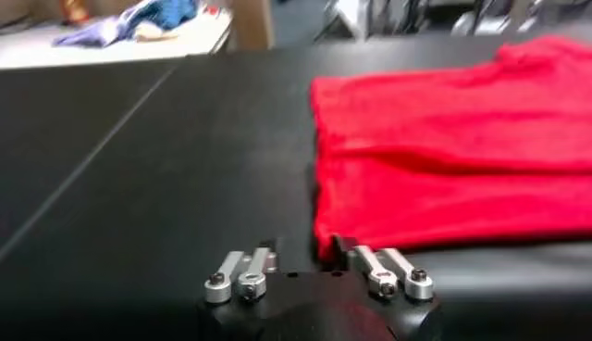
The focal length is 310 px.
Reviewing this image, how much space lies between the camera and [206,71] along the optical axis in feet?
1.882

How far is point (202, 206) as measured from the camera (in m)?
0.283

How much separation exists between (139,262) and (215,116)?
241 mm

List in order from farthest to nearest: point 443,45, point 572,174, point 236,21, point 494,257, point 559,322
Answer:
1. point 236,21
2. point 443,45
3. point 572,174
4. point 494,257
5. point 559,322

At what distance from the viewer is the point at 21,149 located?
39.3 centimetres

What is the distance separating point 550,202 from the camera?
24.9cm

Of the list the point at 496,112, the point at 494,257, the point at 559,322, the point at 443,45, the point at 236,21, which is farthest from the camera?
the point at 236,21

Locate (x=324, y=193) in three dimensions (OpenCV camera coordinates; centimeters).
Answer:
(2.5, 1.9, 27.1)

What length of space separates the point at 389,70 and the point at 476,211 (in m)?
0.332

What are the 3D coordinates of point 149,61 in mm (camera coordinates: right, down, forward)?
(-317, -236, 650)

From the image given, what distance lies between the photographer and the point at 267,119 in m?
0.408

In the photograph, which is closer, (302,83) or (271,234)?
(271,234)

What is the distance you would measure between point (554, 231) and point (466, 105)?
19.6 cm

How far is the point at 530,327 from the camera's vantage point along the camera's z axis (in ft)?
0.635

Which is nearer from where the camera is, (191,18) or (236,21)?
(191,18)

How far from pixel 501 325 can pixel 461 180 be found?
0.125 meters

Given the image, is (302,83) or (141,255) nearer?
(141,255)

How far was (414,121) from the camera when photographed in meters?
0.353

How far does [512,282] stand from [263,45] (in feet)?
3.453

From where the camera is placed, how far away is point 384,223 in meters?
0.248

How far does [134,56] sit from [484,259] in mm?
780

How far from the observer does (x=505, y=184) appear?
0.885ft

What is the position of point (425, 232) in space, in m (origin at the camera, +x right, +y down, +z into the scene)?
(0.100, 0.047, 0.234)
